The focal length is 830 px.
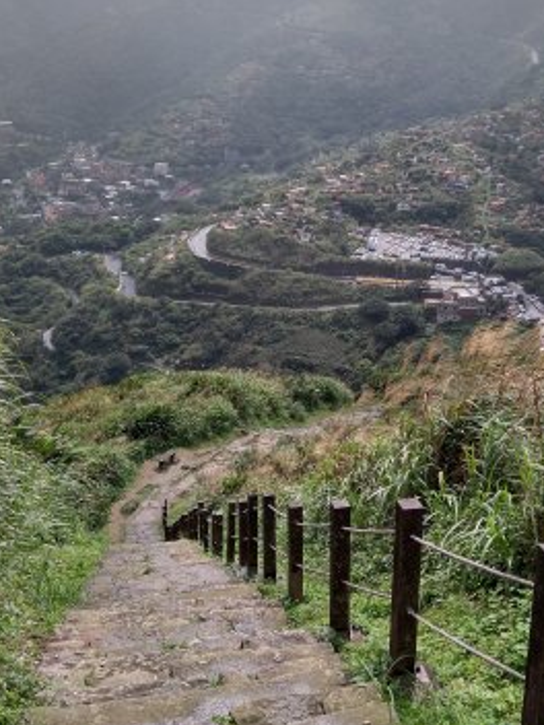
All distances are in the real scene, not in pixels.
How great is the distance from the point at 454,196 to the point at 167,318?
19189 mm

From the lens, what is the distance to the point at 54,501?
11029 millimetres

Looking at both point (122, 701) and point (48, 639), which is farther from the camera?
point (48, 639)

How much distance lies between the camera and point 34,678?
451cm

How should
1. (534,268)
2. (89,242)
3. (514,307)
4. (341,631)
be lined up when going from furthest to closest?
(89,242) → (534,268) → (514,307) → (341,631)

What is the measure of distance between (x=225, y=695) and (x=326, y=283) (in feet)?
127

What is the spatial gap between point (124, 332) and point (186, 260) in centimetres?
749

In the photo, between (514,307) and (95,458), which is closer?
(95,458)

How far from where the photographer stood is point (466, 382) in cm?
727

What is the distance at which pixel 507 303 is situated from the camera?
95.3ft

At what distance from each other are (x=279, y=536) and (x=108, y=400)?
15.6m

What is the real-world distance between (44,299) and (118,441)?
93.6 ft

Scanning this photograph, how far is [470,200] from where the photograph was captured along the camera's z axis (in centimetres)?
4807

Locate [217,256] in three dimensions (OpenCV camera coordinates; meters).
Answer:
(-3.12, -6.17, 48.42)

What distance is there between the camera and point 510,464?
237 inches

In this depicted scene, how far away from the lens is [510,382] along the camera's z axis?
6774 mm

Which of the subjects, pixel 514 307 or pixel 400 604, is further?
pixel 514 307

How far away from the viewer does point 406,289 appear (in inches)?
1528

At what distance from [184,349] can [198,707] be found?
36062 millimetres

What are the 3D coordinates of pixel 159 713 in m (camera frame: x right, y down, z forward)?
(-0.51, 1.62, 4.01)

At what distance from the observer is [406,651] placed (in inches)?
157

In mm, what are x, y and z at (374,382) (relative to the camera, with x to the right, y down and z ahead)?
(1482, 278, 12002)

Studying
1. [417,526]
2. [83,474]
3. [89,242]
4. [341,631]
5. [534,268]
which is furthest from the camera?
[89,242]
